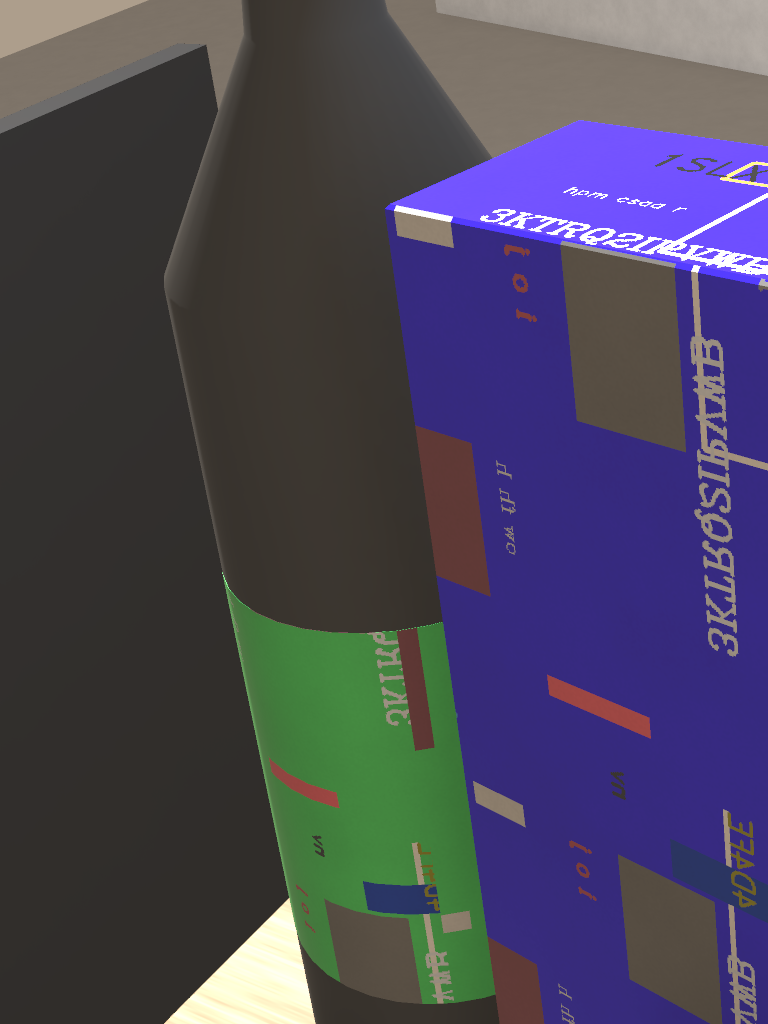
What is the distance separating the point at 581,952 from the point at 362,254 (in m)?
0.160

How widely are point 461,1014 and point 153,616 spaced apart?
0.543 metres

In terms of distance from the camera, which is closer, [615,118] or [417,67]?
[417,67]

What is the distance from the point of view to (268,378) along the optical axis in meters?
0.390

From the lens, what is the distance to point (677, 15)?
15.700 ft

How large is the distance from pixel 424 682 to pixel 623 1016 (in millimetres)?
87

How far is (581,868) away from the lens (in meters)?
0.382

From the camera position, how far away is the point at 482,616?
1.213ft

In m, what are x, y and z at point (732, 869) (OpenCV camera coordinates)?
(0.067, 0.069, 0.345)

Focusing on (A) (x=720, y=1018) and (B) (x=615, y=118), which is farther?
(B) (x=615, y=118)

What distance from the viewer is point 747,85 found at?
14.879 feet

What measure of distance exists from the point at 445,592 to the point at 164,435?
612mm

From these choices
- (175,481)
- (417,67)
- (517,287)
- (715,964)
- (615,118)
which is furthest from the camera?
(615,118)

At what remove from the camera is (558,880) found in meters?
0.390

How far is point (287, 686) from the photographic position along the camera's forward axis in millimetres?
435

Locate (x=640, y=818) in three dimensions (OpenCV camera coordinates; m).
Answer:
(0.051, 0.061, 0.360)

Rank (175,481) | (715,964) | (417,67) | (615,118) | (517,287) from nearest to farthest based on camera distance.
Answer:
(517,287)
(715,964)
(417,67)
(175,481)
(615,118)

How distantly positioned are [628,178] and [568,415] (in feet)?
0.152

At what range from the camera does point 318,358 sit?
38.3 cm

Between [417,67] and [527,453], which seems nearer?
[527,453]

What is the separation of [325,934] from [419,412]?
0.587ft

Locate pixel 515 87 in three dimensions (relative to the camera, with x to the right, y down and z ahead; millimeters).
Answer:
(353, -1139, 4813)

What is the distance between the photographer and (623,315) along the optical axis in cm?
30.4
